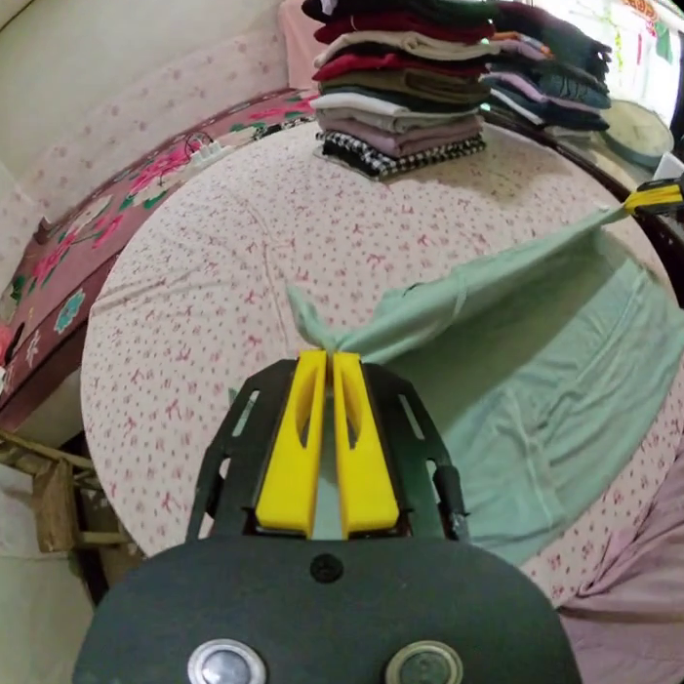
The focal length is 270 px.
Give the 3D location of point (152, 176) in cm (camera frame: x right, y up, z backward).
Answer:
(-93.2, 84.5, -103.3)

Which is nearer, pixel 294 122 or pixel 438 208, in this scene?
pixel 438 208

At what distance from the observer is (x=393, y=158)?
0.447 metres

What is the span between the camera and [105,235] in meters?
0.792

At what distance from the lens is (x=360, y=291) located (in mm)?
341

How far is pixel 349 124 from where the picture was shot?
0.466 m

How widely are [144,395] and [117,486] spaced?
0.432 feet

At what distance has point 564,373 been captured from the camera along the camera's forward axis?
0.241 meters

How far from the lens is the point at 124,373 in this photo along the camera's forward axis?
33.9 centimetres

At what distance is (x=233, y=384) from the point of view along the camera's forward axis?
0.301 m

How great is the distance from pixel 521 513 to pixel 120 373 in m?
0.538

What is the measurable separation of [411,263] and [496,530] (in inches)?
12.44

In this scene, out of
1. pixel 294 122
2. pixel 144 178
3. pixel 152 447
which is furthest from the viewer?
pixel 144 178

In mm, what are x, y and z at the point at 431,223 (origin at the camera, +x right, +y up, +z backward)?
(137, 180, -387)

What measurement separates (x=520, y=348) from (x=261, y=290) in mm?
332

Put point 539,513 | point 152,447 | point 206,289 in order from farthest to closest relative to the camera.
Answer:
point 206,289, point 152,447, point 539,513

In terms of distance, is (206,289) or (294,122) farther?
(294,122)

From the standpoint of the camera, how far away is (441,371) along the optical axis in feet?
0.877

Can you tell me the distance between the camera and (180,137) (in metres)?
1.379

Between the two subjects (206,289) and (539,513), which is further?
(206,289)

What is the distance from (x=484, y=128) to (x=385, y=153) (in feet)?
1.428

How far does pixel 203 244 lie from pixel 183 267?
0.060 meters

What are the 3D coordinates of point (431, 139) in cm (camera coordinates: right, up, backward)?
(17.9, 40.0, -44.4)
